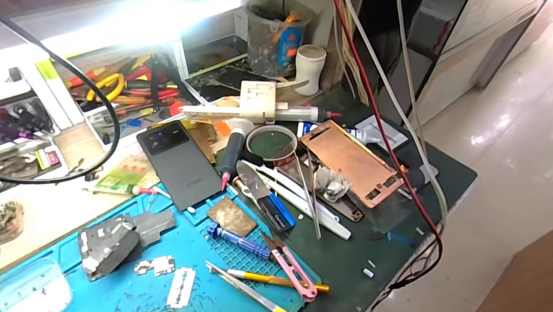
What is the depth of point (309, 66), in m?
0.551
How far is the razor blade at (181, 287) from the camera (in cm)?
32.8
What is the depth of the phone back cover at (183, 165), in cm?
44.3
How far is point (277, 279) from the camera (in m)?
0.328
